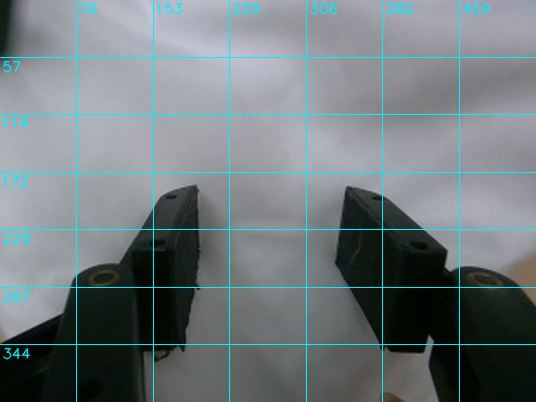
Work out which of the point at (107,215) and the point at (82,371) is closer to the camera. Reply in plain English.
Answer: The nearer to the camera, of the point at (107,215) and the point at (82,371), is the point at (82,371).
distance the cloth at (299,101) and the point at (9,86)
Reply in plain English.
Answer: A string stretched from the cloth at (299,101) to the point at (9,86) would measure 12.6 centimetres.
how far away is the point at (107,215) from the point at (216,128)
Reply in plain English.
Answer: In the real scene, the point at (216,128) and the point at (107,215) are separated by 5.6 centimetres, point to point.
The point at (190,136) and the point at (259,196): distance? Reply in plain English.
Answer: Taking depth into account, the point at (190,136) and the point at (259,196) are 3.9 centimetres apart.
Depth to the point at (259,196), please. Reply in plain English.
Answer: The point at (259,196) has a depth from the camera of 14.3 centimetres.
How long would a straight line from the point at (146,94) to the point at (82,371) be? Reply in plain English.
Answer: The straight-line distance between the point at (146,94) and the point at (82,371) is 12.9 centimetres.
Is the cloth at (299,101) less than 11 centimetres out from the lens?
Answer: No.
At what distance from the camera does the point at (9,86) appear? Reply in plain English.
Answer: The image puts the point at (9,86) at a depth of 14.8 centimetres.
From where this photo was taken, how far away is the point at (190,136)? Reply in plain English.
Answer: Along the camera's viewing axis, the point at (190,136) is 15.0 centimetres out.
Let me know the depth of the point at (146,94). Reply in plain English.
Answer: The distance from the camera to the point at (146,94) is 15.2 centimetres.
